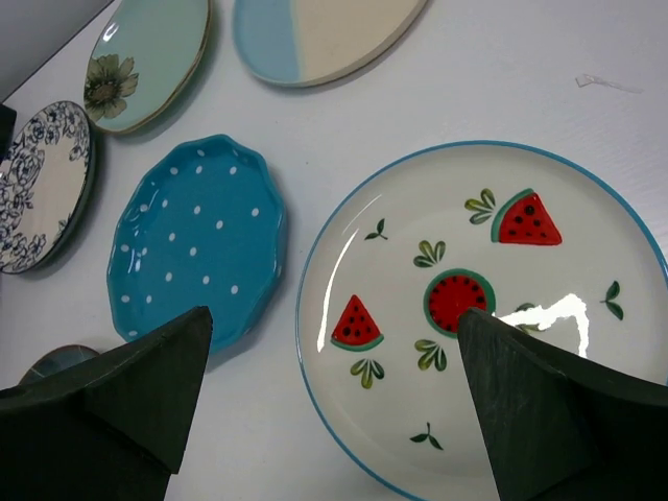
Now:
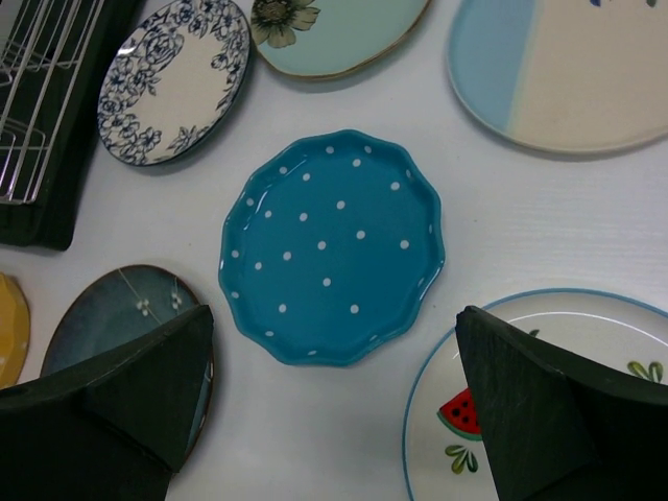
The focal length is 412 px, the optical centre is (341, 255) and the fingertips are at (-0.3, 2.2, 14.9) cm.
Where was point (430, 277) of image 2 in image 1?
[278, 223]
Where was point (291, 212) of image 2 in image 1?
[161, 238]
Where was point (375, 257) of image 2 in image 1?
[236, 236]
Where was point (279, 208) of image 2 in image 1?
[151, 241]
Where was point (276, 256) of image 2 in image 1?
[160, 282]
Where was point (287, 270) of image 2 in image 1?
[172, 289]
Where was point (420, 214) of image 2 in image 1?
[258, 180]
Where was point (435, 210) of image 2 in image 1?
[262, 169]
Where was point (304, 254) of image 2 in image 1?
[181, 267]
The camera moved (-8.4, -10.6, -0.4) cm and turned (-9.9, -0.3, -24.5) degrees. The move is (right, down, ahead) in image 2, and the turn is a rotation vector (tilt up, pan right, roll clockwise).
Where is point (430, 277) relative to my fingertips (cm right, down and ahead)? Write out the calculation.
In image 1: (278, 223)
Lens distortion: small
Without the rotation = (278, 223) rotated by (9.9, 0.3, 24.5) degrees = (313, 128)
Parallax in y = 128 − 277 = -149 px
Pixels from centre = 128 − 255 = -127 px
Depth = (focal length × move down − pixels from centre × move ahead) / parallax = (412 × (-10.6) − (-127) × (-0.4)) / (-149) = (-4367.2 − 50.8) / (-149) = -4418 / (-149) = 29.7 cm
Right of the camera = (x − centre x) × depth / focal length = (430 − 341) × 29.7 / 412 = 6.4 cm
Down from the camera = (y − centre y) × depth / focal length = (277 − 255) × 29.7 / 412 = 1.6 cm
Offset = (right, down, depth) − fingertips = (6.4, 1.6, 29.7) − (-0.3, 2.2, 14.9) = (6.7, -0.6, 14.8) cm
Between the fingers? no
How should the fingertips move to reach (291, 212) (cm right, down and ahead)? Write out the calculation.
In image 1: (161, 238)
Lens distortion: small
Without the rotation = (161, 238) rotated by (9.9, 0.3, 24.5) degrees = (196, 91)
Parallax in y = 91 − 212 = -121 px
Pixels from centre = 91 − 255 = -164 px
Depth = (focal length × move down − pixels from centre × move ahead) / parallax = (412 × (-10.6) − (-164) × (-0.4)) / (-121) = (-4367.2 − 65.6) / (-121) = -4432.8 / (-121) = 36.6 cm
Right of the camera = (x − centre x) × depth / focal length = (291 − 341) × 36.6 / 412 = -4.4 cm
Down from the camera = (y − centre y) × depth / focal length = (212 − 255) × 36.6 / 412 = -3.8 cm
Offset = (right, down, depth) − fingertips = (-4.4, -3.8, 36.6) − (-0.3, 2.2, 14.9) = (-4.1, -6.0, 21.7) cm
Between the fingers? no
